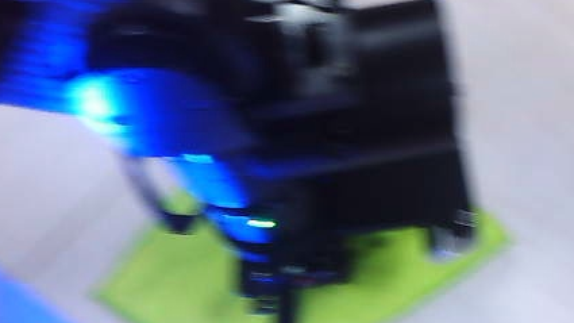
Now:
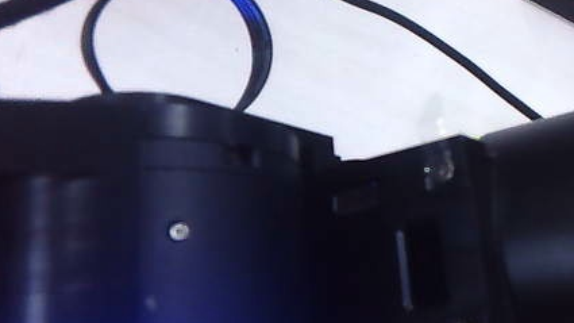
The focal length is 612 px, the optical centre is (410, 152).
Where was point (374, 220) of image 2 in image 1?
moved
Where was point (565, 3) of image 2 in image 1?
out of view
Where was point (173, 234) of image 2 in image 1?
moved
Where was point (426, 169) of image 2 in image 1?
moved
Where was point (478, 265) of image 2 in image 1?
moved
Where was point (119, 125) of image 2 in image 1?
moved
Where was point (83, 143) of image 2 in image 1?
moved
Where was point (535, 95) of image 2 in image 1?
out of view
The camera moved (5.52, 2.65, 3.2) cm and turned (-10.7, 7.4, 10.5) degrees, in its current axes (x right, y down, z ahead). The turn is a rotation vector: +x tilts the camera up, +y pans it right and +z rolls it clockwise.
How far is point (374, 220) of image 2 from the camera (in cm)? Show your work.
Match in image 1: it moved, so can't triangulate
Depth ≈ 11.9 cm
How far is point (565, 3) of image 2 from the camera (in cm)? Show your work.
Match in image 1: out of view, so can't triangulate
Depth ≈ 44.9 cm
